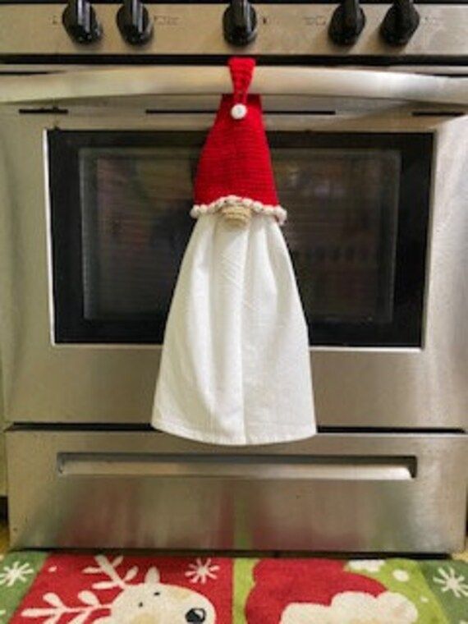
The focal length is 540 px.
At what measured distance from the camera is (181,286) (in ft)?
2.35

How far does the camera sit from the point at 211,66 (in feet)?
2.33

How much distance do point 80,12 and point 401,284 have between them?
0.57 metres

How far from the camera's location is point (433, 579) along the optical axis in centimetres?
79

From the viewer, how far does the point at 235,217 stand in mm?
686

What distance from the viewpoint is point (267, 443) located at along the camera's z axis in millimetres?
750

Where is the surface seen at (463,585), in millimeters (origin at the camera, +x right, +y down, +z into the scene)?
(331, 394, 778)

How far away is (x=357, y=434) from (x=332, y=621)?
251 millimetres

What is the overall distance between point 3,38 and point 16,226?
26 centimetres

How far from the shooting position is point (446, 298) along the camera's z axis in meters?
0.77

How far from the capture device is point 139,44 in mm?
741

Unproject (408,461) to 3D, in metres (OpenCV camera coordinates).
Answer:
(0.27, 0.23, 0.82)

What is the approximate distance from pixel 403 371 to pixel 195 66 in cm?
52

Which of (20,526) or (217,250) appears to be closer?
(217,250)

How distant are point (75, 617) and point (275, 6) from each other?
0.86 meters

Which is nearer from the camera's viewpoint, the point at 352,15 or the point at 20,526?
the point at 352,15

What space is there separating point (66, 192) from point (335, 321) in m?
0.43

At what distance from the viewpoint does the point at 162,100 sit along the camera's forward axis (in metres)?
0.72

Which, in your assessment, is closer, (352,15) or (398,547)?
(352,15)

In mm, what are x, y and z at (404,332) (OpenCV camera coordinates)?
(247, 29, 782)

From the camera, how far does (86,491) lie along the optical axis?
826 millimetres
